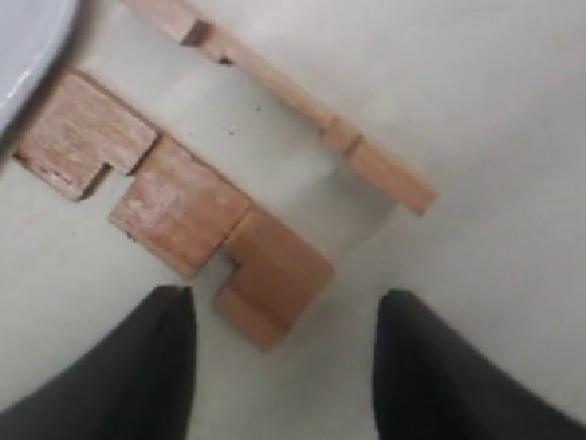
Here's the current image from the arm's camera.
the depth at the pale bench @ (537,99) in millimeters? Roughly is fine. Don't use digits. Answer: One hundred forty-five millimetres
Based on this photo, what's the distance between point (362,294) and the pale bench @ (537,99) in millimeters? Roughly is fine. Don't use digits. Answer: Fifty-nine millimetres
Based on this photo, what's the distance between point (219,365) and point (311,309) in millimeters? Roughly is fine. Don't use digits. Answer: Twenty-six millimetres
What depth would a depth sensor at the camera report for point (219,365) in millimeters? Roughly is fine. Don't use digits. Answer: One hundred sixty-one millimetres
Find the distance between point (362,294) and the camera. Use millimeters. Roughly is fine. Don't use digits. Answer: One hundred fifty-six millimetres
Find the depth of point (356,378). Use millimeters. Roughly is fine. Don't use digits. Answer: One hundred sixty millimetres
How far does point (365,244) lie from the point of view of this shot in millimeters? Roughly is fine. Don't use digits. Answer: One hundred fifty-four millimetres
